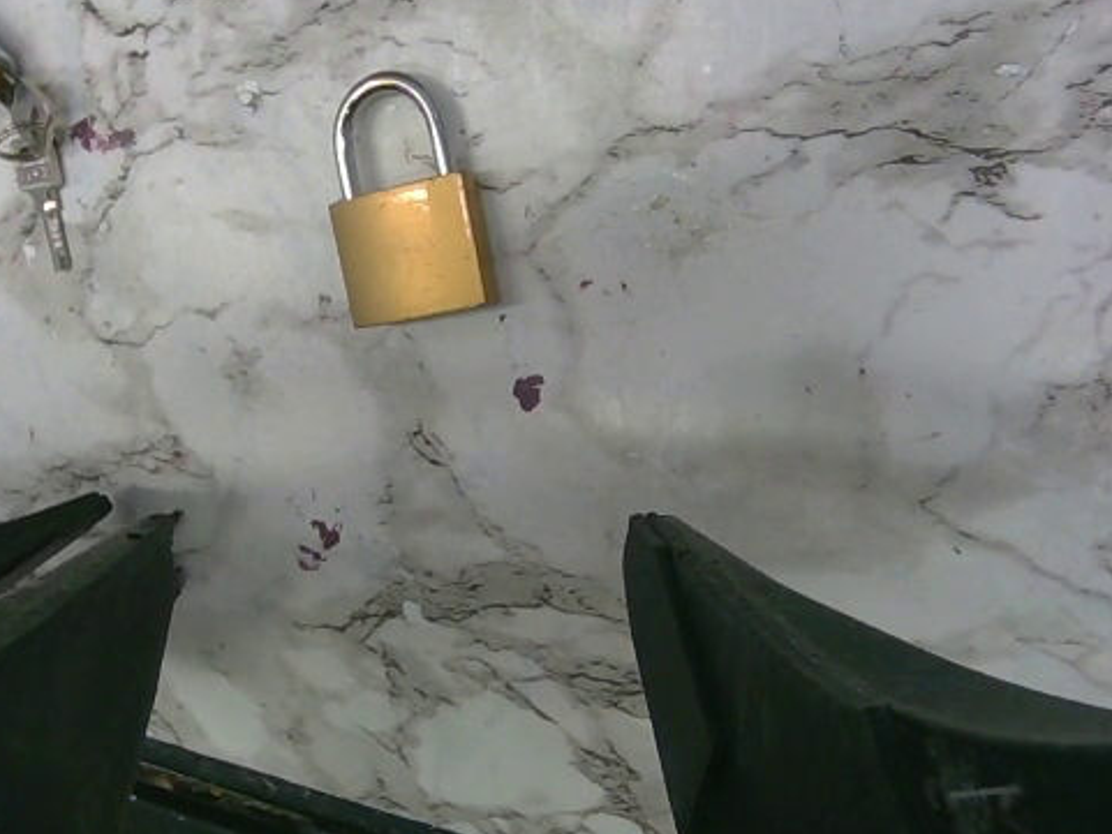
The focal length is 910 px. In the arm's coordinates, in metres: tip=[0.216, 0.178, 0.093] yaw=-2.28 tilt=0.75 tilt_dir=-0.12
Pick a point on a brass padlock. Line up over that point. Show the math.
Brass padlock: at (414, 241)
Where the gripper would land: (571, 421)
Error right in the image ≈ -0.033 m
Error up in the image ≈ 0.043 m
Image right, in the arm's axes = (cos(yaw), sin(yaw)) = (cos(-2.28), sin(-2.28)) = (-0.651, -0.759)
Image up, in the arm's axes = (-sin(yaw), cos(yaw)) = (0.759, -0.651)
Move = error right × image right + error up × image up = -0.033 × (-0.651, -0.759) + 0.043 × (0.759, -0.651) = (0.054, -0.003) m
Goal = tip + move = (0.216, 0.178) + (0.054, -0.003) = (0.270, 0.175) m
Length of the move = √(0.054² + (-0.003)²) = 0.054 m
Lined up before the move (within 0.02 m)? 0.054 ≥ 0.02, so no
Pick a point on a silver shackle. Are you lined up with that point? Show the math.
Silver shackle: at (389, 79)
Where the gripper would land: (571, 421)
Error right in the image ≈ -0.041 m
Error up in the image ≈ 0.079 m
Image right, in the arm's axes = (cos(yaw), sin(yaw)) = (cos(-2.28), sin(-2.28)) = (-0.651, -0.759)
Image up, in the arm's axes = (-sin(yaw), cos(yaw)) = (0.759, -0.651)
Move = error right × image right + error up × image up = -0.041 × (-0.651, -0.759) + 0.079 × (0.759, -0.651) = (0.087, -0.020) m
Goal = tip + move = (0.216, 0.178) + (0.087, -0.020) = (0.303, 0.158) m
Length of the move = √(0.087² + (-0.020)²) = 0.089 m
Lined up (within 0.02 m)? 0.089 ≥ 0.02, so no
